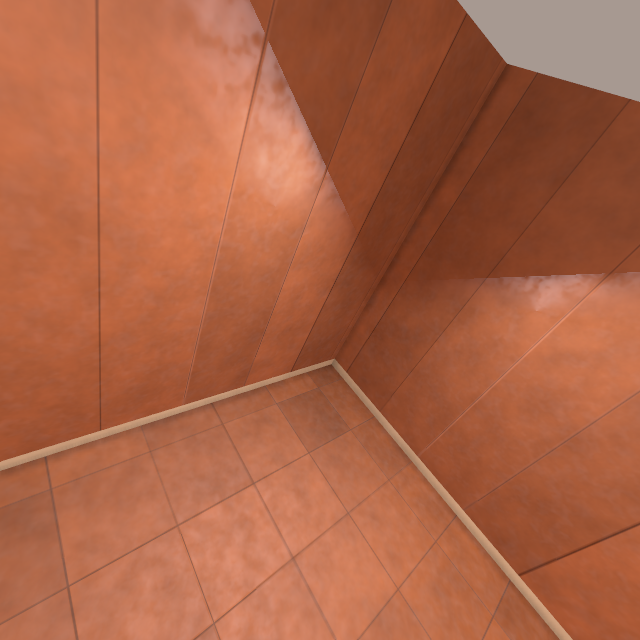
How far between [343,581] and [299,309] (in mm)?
1187

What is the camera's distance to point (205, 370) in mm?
1484

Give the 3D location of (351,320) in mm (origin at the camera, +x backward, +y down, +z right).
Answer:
(-2044, 3, 203)

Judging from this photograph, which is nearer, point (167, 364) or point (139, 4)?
point (139, 4)

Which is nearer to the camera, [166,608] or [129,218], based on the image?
[129,218]

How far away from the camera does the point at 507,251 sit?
140.2cm

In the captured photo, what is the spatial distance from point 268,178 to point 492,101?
43.01 inches

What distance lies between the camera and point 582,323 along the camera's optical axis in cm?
124.6

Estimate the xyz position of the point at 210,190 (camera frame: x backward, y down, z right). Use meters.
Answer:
(-0.928, -0.379, -0.321)

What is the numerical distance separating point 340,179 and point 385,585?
168.2 centimetres

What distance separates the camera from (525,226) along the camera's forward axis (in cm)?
134.1

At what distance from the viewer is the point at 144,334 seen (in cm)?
113.4

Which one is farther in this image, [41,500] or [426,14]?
[41,500]

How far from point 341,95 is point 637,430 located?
5.157 ft

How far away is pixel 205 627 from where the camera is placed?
1.05m

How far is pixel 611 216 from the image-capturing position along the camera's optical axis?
45.15 inches

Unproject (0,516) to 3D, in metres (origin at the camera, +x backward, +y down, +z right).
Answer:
(-1.068, 0.662, -1.077)

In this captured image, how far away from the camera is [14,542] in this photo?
103.5 centimetres

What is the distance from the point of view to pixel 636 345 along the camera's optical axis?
114.4 centimetres

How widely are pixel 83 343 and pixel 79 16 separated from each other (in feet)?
2.72

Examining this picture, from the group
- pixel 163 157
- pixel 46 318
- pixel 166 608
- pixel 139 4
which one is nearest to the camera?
pixel 139 4

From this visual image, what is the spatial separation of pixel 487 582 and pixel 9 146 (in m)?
2.33

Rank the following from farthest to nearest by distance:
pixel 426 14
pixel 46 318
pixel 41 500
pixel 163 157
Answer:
pixel 41 500 > pixel 426 14 > pixel 46 318 > pixel 163 157
